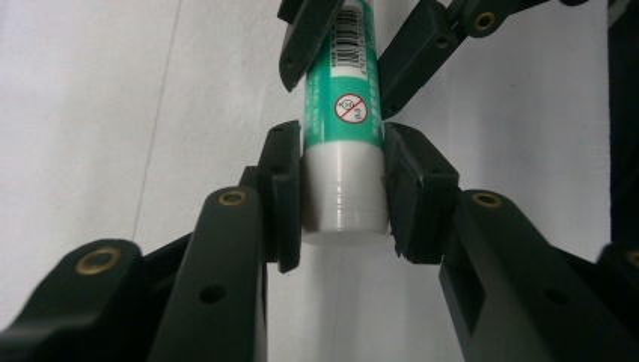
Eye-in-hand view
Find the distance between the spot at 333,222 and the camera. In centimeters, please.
The camera sees the spot at 333,222 at a depth of 7.9 cm.
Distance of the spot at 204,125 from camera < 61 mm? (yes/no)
No
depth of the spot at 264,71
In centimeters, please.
In this image, the depth of the spot at 264,71 is roughly 15.5 cm.
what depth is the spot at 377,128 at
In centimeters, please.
The distance between the lens and the spot at 377,128 is 9.0 cm.
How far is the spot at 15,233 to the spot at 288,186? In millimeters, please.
The segment joining the spot at 15,233 and the spot at 288,186 has a length of 151 mm.
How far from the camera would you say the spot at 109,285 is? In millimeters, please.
The z-distance from the camera to the spot at 109,285 is 51 mm.
